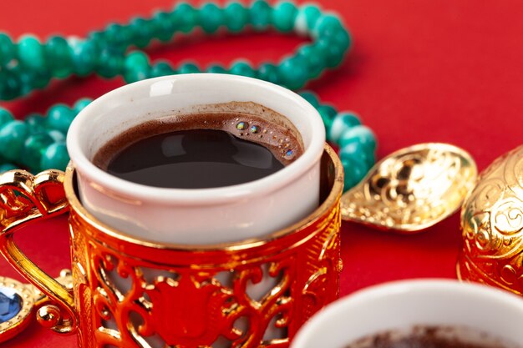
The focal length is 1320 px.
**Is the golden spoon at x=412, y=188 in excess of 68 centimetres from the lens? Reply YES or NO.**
NO

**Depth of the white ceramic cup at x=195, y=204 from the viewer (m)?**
The depth is 0.280 metres.

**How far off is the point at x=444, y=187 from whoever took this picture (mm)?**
405 millimetres from the camera.

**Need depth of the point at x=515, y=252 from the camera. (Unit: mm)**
It's 347 millimetres away.

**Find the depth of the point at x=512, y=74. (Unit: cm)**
Depth: 49.7 centimetres.

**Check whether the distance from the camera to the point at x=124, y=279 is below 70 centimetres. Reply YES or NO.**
YES

